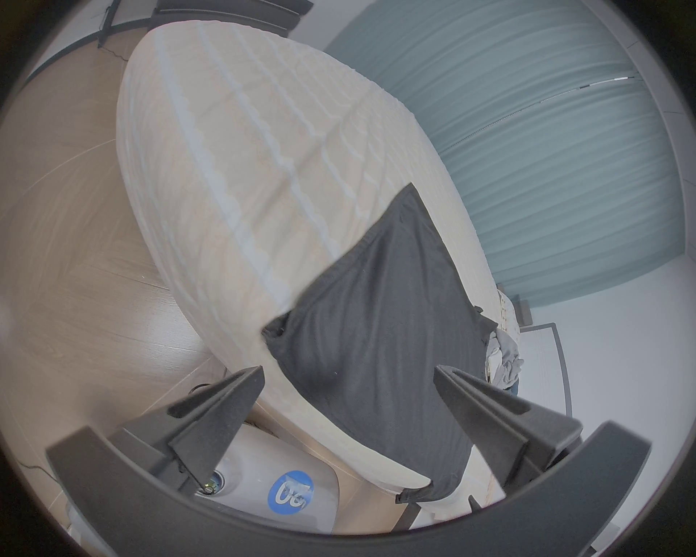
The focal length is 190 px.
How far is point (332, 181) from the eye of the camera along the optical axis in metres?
0.219

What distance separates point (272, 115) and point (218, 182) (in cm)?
13.1

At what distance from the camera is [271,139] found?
0.554 ft

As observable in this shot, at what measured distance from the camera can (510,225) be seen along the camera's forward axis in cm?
125.3

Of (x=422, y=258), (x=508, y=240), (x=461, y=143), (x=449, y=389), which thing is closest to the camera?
(x=449, y=389)

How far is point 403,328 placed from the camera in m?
0.241

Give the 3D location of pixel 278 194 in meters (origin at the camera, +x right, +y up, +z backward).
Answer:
(-0.065, 0.080, -0.163)

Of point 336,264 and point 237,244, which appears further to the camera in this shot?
point 336,264

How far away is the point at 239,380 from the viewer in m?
0.074

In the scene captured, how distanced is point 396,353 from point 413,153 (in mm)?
627

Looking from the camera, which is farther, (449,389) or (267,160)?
(267,160)

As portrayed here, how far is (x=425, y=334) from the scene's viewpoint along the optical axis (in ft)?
0.910

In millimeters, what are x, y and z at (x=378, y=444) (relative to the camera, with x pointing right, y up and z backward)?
(37, -194, -175)

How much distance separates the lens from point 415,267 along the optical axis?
30.7cm

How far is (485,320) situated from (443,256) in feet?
1.031

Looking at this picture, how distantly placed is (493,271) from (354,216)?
192.2 centimetres

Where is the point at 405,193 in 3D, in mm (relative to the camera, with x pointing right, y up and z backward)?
(121, 178, -361)

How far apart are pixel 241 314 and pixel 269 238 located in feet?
0.225

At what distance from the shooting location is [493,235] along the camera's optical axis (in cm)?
137.8

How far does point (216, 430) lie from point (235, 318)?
11.1 cm

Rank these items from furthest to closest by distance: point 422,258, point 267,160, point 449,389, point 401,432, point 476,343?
1. point 476,343
2. point 422,258
3. point 401,432
4. point 267,160
5. point 449,389

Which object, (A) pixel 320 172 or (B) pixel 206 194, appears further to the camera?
(A) pixel 320 172

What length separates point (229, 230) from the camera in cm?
13.1
